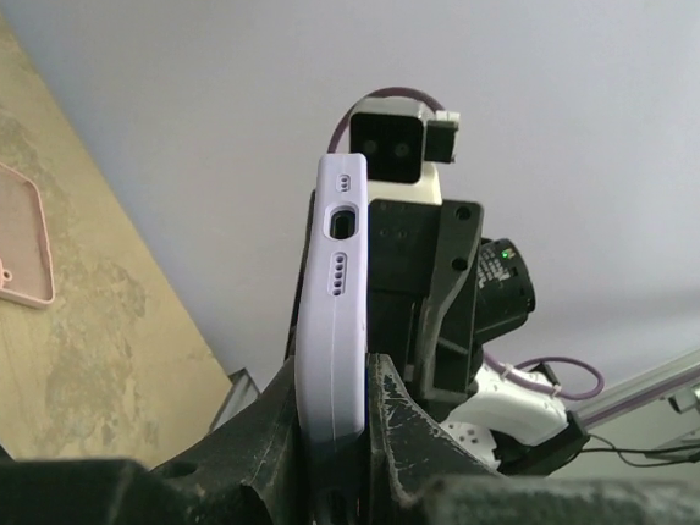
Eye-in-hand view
Q1. Compare the depth of pixel (616, 172) and pixel (133, 341); which is closer to the camera?
A1. pixel (133, 341)

Q2. closest to cam between pixel (397, 302) and pixel (649, 380)?
A2. pixel (397, 302)

Q3. In this picture, how far from the camera is pixel (216, 291)?
A3. approximately 79.1 cm

Q4. For this image, determine the depth of pixel (180, 366).
A4. approximately 67.1 cm

Q5. distance from camera to pixel (676, 166)?
A5. approximately 70.7 cm

